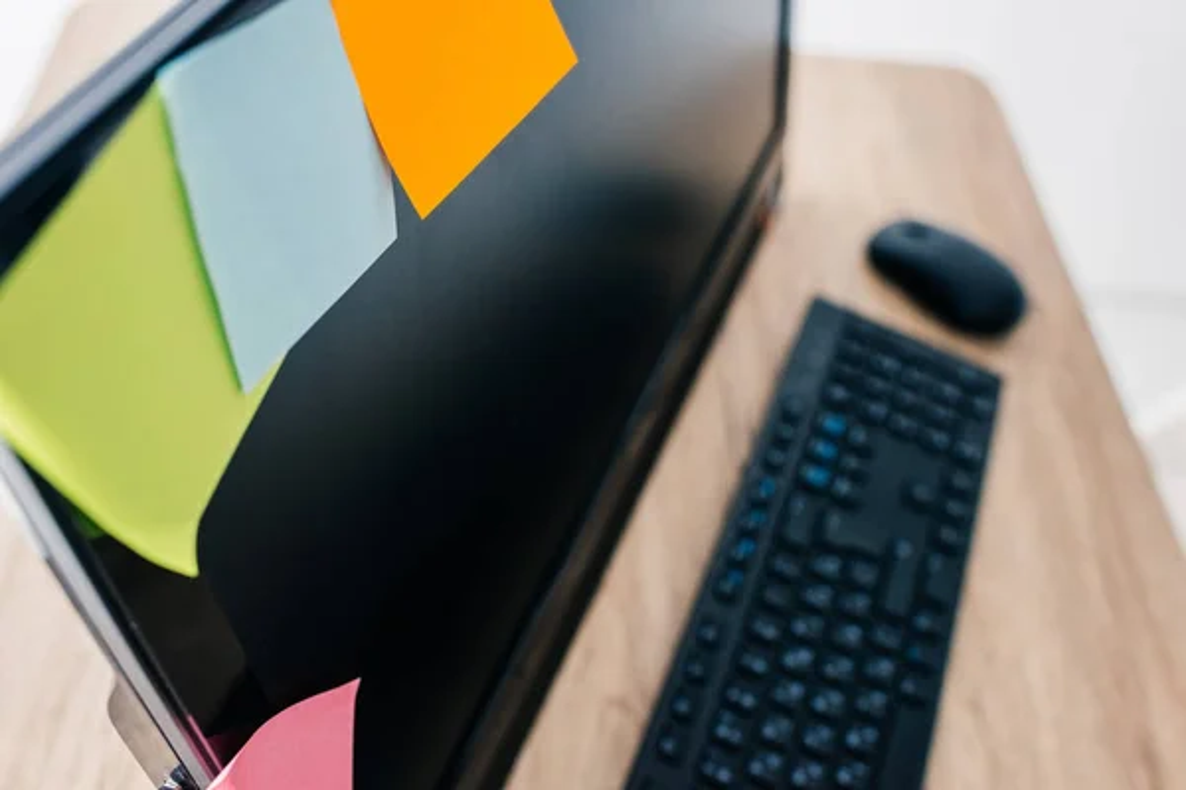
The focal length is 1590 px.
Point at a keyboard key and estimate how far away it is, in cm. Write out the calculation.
Pixel: (902, 579)
Opposite edges: (896, 615), (908, 542)
Size in pixels = √((908 − 896)² + (615 − 542)²) = 74 px
Actual size ≈ 4.0 cm
Distance from the camera = focal length × actual size / size in pixels = 1590 × 4.0 / 74 = 85.9 cm
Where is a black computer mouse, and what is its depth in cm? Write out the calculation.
Pixel: (949, 277)
Opposite edges: (874, 236), (1020, 318)
Size in pixels = √((1020 − 874)² + (318 − 236)²) = 167 px
Actual size ≈ 10.5 cm
Distance from the camera = focal length × actual size / size in pixels = 1590 × 10.5 / 167 = 100.0 cm
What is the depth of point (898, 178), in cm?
108.7
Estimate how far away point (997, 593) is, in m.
0.867
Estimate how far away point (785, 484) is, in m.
0.883
